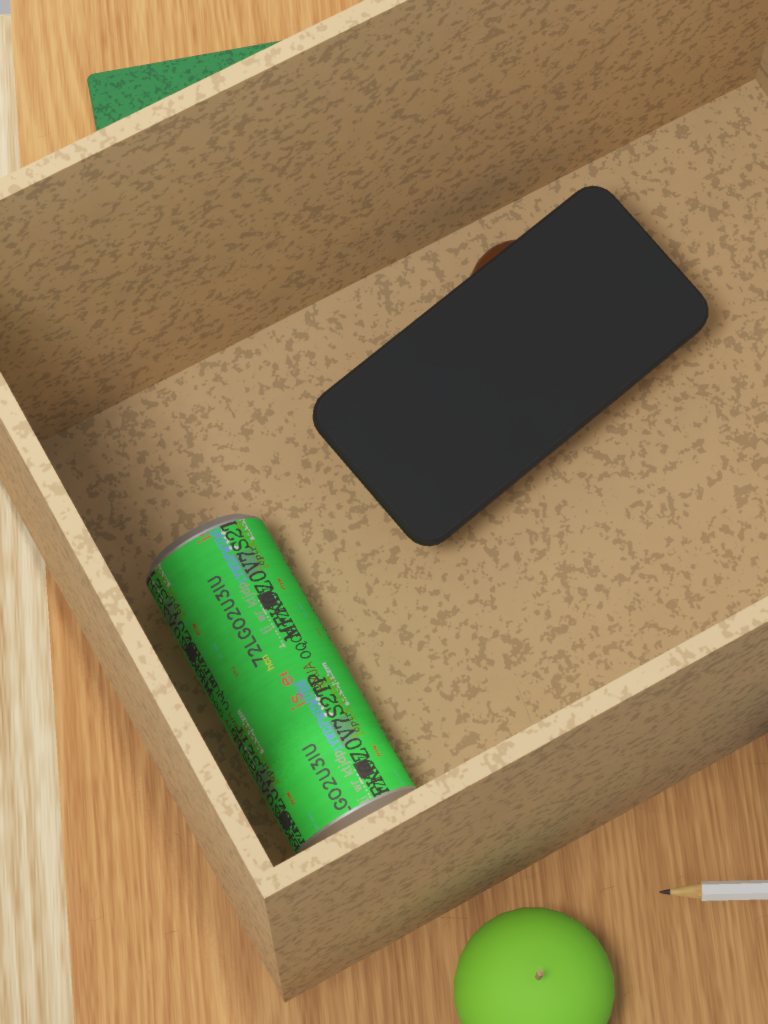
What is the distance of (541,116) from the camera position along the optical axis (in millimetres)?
1052

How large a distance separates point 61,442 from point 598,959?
311mm

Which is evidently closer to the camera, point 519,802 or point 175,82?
point 519,802

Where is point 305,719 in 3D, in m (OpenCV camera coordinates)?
(-0.030, 0.079, 0.987)

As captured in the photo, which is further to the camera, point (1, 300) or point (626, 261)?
point (626, 261)

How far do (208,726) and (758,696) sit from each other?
0.744 feet

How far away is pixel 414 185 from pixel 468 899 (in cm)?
28.7

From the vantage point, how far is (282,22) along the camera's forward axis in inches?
45.21

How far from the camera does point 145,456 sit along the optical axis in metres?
1.078

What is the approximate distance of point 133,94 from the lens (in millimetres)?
1106

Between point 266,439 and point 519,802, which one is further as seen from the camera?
point 266,439

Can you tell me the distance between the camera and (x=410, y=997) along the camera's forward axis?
100.9cm

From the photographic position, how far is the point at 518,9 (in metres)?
0.955

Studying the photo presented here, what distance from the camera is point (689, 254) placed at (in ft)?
3.641

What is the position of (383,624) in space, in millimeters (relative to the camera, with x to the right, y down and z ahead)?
(0, 46, 1055)

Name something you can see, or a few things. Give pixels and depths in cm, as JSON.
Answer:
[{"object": "phone", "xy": [509, 365], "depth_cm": 104.2}]

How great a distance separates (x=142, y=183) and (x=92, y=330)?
0.103 meters

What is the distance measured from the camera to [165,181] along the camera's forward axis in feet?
3.046
